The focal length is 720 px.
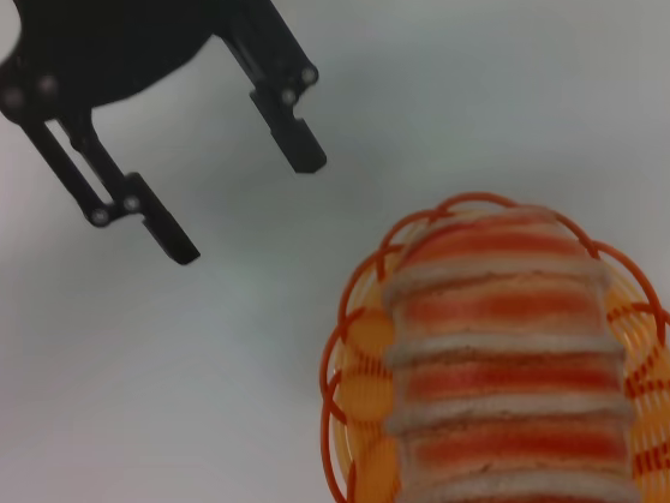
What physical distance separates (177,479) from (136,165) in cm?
14.3

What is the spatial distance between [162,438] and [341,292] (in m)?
0.096

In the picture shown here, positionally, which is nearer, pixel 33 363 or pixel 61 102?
pixel 61 102

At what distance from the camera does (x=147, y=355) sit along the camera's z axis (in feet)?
1.039

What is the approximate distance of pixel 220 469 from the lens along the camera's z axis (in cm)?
30.0

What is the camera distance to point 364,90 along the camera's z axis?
349 mm

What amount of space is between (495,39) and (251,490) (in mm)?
235

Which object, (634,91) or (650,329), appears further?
(634,91)

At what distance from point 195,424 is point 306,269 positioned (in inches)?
3.16

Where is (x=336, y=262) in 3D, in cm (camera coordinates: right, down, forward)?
(0.1, 0.5, 32.3)

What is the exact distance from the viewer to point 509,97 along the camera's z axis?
0.341m

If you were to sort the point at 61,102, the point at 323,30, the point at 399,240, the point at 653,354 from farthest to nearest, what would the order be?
the point at 323,30 → the point at 399,240 → the point at 653,354 → the point at 61,102

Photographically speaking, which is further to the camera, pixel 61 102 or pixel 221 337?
pixel 221 337

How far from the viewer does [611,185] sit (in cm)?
32.4

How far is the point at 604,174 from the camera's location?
1.069 ft

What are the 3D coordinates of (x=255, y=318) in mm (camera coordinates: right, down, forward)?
(-35, 29, 318)

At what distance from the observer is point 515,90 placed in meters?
0.342

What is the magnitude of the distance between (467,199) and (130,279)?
6.00 inches

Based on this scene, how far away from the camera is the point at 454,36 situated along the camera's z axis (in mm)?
354

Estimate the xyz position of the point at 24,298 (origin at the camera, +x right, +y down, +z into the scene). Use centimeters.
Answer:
(-13.7, 2.1, 32.9)

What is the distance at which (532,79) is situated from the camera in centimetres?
34.3

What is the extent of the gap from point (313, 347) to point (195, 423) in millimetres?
58

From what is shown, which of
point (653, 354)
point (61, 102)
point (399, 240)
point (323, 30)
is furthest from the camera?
point (323, 30)
